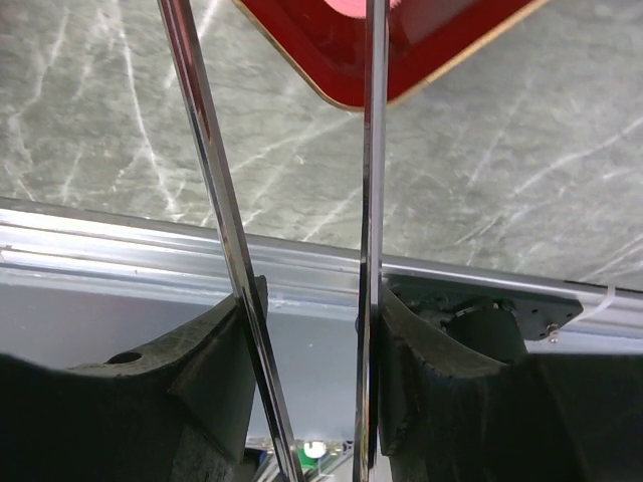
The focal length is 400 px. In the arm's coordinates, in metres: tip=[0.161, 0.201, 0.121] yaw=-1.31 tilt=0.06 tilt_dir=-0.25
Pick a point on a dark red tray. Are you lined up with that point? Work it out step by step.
Dark red tray: pixel (436, 34)
Where the gripper would land: (316, 126)
Offset right in the picture ≈ 0.058 m
Offset up in the picture ≈ 0.051 m
Picture right, in the arm's axes = (cos(yaw), sin(yaw)) = (cos(-1.31), sin(-1.31)) = (0.258, -0.966)
Picture up, in the arm's axes = (-sin(yaw), cos(yaw)) = (0.966, 0.258)
Move = offset right · picture right + offset up · picture up = 0.058 · (0.258, -0.966) + 0.051 · (0.966, 0.258) = (0.064, -0.043) m
New position = tip + move = (0.161, 0.201) + (0.064, -0.043) = (0.225, 0.158) m
Length of the move = √(0.064² + (-0.043)²) = 0.077 m
Lined up (within 0.02 m)? 0.077 ≥ 0.02, so no
